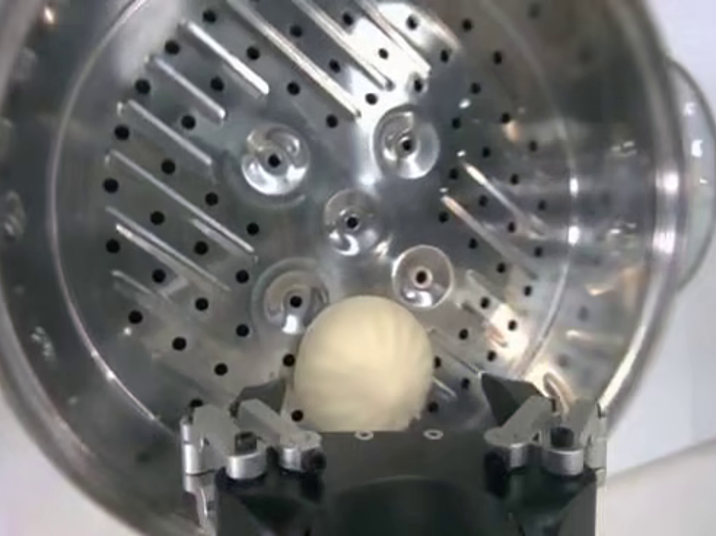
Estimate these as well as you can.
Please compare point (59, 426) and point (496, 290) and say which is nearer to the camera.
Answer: Point (59, 426)
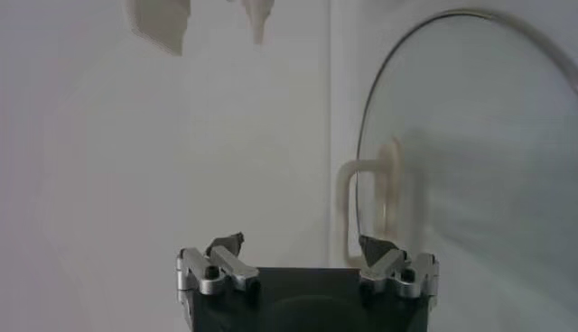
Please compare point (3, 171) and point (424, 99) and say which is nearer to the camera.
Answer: Point (424, 99)
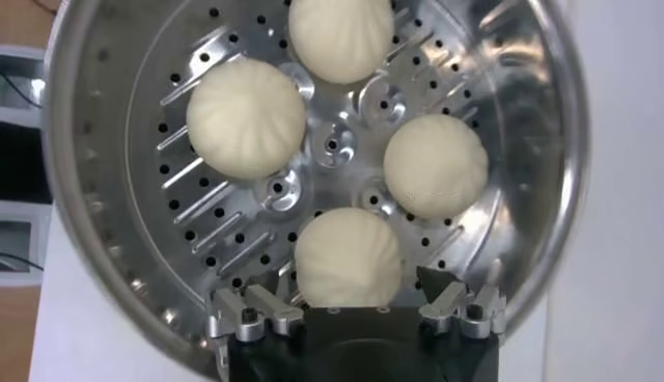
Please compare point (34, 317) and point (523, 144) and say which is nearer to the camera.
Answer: Point (523, 144)
